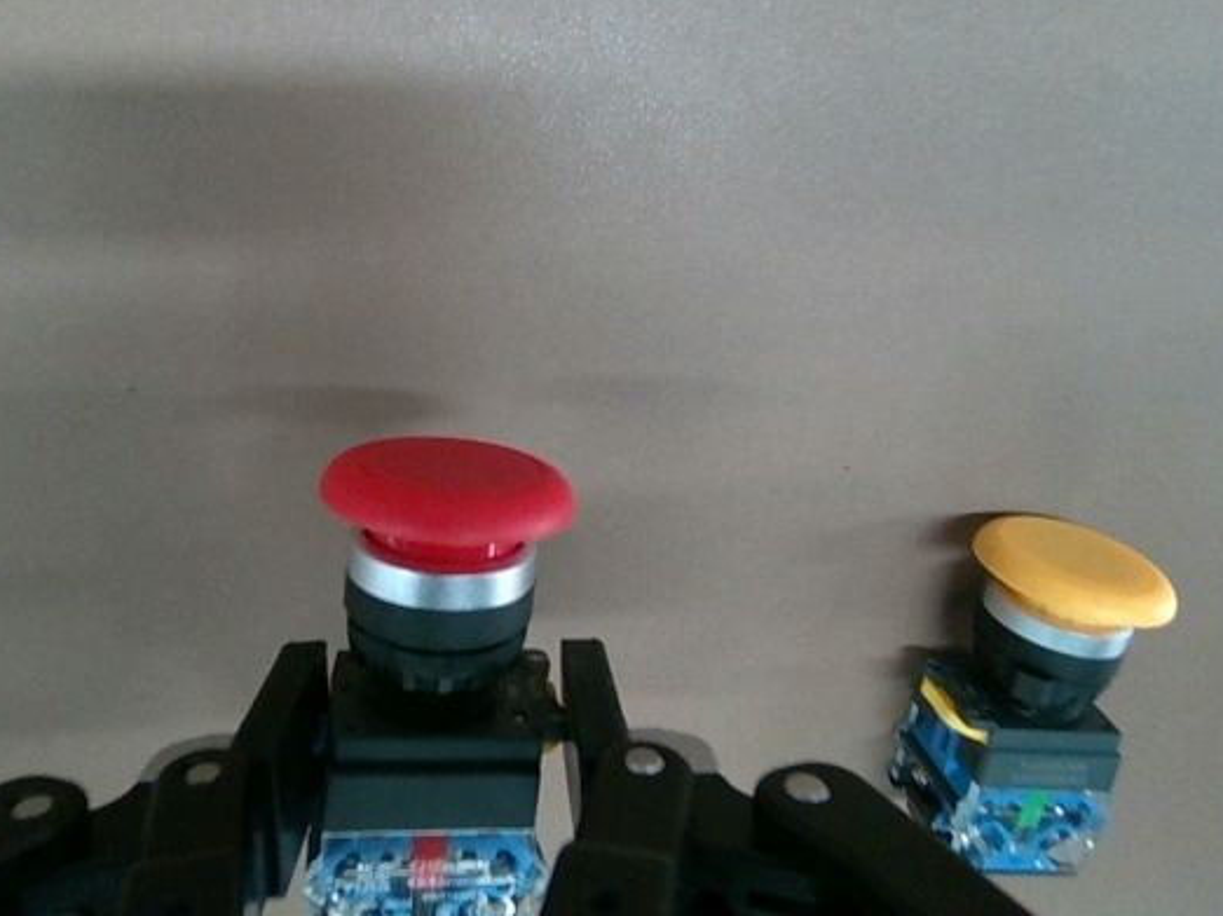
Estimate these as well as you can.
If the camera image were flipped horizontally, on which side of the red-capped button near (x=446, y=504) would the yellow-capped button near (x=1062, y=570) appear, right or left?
Left.

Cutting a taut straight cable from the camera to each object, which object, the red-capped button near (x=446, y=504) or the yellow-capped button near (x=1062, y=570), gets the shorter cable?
The red-capped button.

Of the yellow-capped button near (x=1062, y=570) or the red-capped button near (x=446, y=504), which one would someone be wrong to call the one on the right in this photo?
The red-capped button.

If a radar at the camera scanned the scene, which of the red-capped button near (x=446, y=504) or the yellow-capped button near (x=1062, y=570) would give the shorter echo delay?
The red-capped button.

